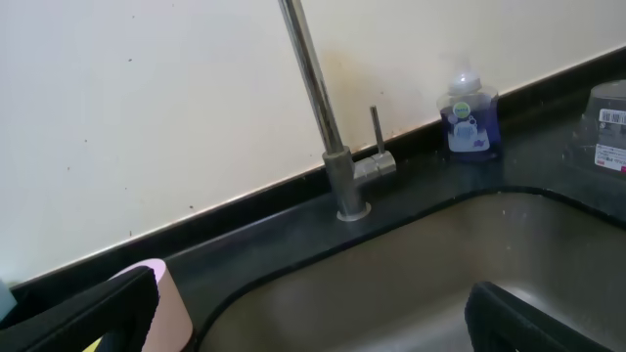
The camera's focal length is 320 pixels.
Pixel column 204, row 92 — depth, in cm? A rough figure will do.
46 centimeters.
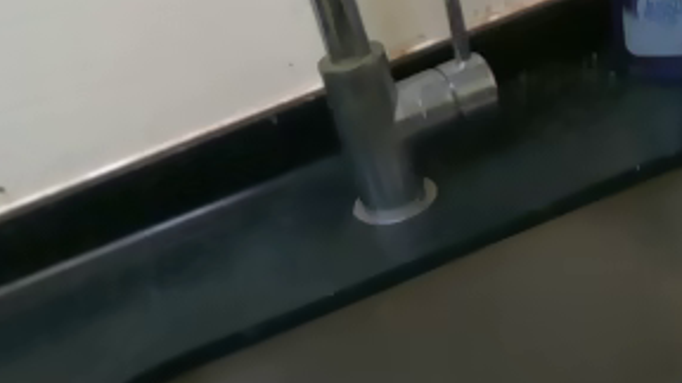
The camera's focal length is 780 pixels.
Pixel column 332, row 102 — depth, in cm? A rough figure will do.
42 centimeters.
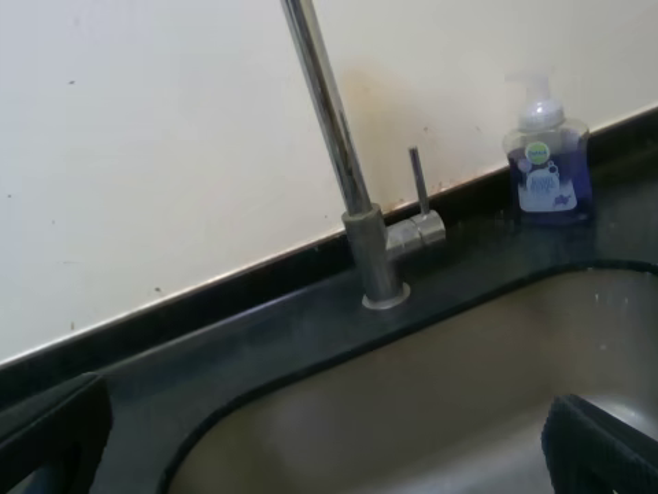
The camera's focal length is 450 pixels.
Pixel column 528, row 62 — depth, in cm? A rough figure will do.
52 centimeters.
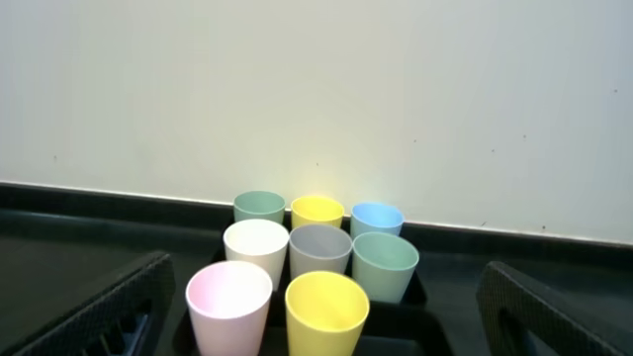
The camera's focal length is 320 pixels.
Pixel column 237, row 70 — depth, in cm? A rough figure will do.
46 centimeters.
